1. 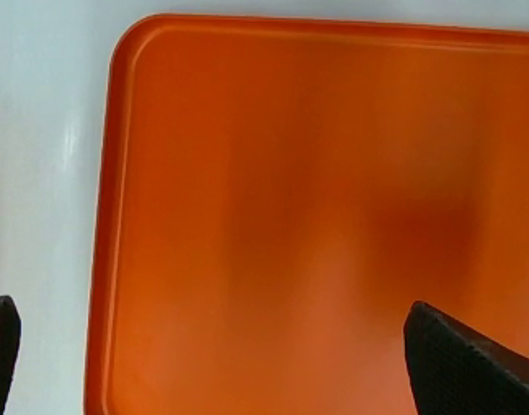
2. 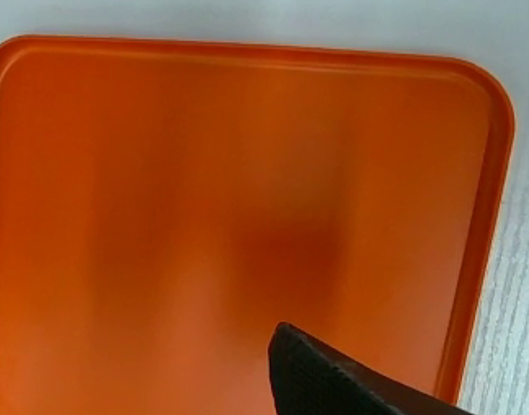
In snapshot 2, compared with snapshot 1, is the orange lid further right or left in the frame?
left
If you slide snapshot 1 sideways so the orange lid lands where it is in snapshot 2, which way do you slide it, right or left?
left
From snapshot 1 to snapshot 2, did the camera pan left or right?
right
